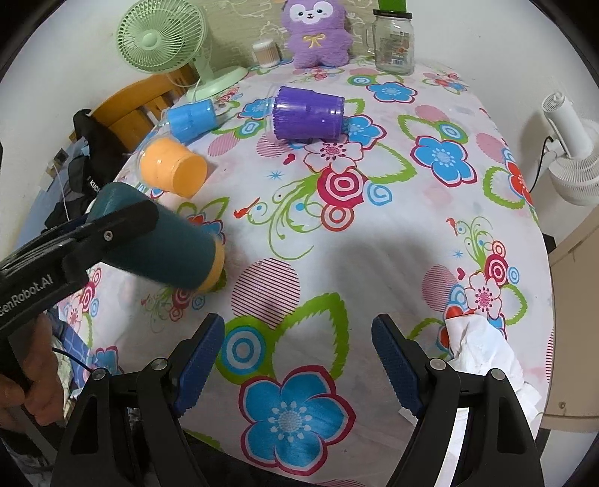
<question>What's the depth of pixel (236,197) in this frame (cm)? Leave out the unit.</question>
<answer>24</answer>
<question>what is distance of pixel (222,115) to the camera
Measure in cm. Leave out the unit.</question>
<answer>34</answer>
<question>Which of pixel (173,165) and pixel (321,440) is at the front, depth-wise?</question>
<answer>pixel (321,440)</answer>
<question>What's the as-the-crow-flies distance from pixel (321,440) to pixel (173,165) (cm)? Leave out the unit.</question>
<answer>29</answer>
